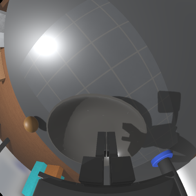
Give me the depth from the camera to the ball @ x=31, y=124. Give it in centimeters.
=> 15.0 centimeters
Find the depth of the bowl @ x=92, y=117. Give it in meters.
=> 0.160 meters
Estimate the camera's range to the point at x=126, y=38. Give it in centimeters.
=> 11.3 centimeters
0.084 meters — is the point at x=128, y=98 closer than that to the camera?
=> Nope
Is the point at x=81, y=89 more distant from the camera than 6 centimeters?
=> Yep
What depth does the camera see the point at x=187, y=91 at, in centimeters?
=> 13.1 centimeters
